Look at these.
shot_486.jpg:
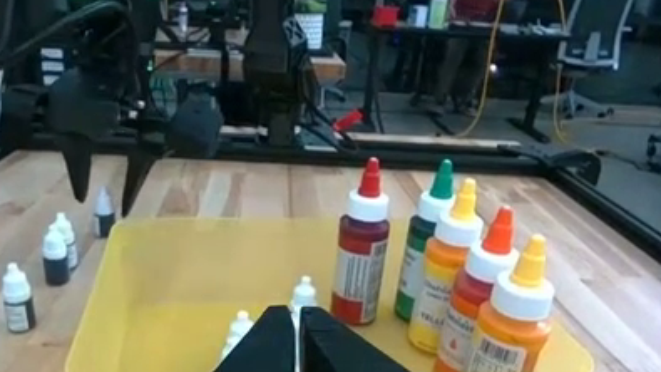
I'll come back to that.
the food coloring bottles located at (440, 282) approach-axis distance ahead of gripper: 22.1 cm
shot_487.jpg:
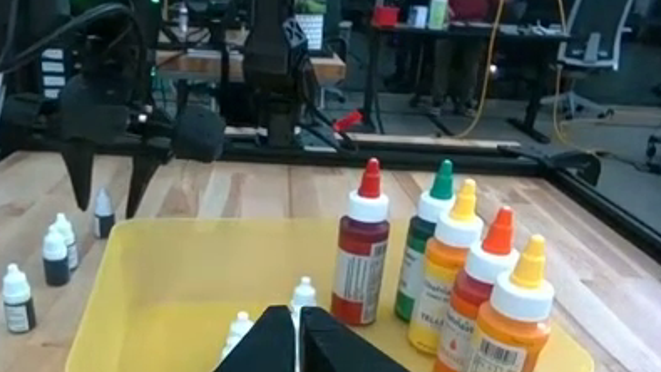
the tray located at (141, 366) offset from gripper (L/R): left by 8.2 cm
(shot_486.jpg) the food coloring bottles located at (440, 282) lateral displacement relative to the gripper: right by 10.9 cm
